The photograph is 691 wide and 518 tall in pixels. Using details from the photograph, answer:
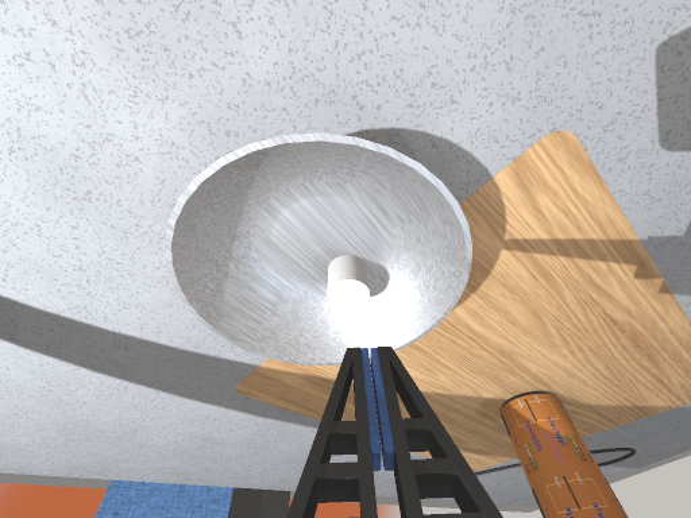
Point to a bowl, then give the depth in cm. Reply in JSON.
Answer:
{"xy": [290, 234], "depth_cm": 19.0}

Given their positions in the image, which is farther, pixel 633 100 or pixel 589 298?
pixel 589 298

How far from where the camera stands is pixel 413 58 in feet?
0.45

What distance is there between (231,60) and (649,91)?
201 mm

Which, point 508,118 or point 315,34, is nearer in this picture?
point 315,34

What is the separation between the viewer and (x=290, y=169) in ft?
0.50

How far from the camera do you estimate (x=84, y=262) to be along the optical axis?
0.670 feet

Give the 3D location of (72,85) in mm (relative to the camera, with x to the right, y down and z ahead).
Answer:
(-126, -80, 140)

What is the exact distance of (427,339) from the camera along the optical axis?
27.0 cm

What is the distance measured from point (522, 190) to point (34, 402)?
0.49 m

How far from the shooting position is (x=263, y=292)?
209mm

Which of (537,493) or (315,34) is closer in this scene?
(315,34)

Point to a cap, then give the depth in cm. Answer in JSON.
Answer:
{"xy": [347, 282], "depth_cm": 18.4}

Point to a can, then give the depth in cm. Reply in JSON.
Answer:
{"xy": [556, 459], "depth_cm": 28.6}

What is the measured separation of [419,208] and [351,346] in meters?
0.11

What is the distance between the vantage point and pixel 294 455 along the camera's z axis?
437 millimetres

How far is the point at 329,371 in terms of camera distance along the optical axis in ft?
0.98

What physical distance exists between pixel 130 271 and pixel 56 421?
289 mm

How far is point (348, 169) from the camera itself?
0.15 meters

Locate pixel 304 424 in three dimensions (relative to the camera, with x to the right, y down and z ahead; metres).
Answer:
(-0.051, 0.204, 0.373)
